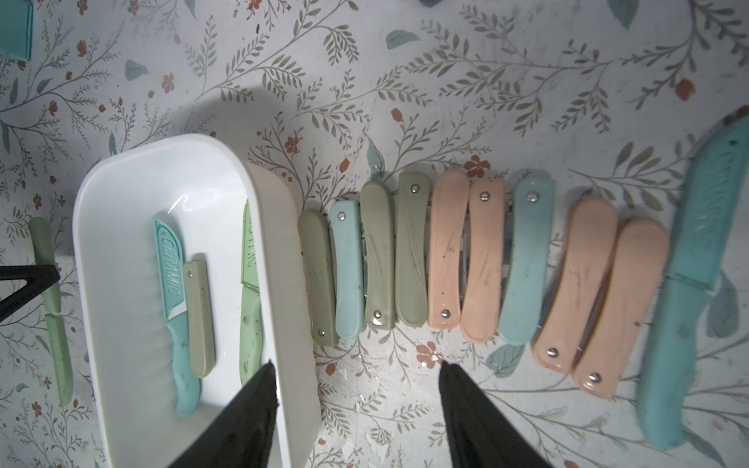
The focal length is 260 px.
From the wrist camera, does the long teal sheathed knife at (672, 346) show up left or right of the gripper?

Going by the photo, right.

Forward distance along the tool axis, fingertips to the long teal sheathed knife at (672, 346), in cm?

About 4 centimeters along the axis.

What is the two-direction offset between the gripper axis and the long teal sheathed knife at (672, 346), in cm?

It's 17 centimeters right and 3 centimeters down.

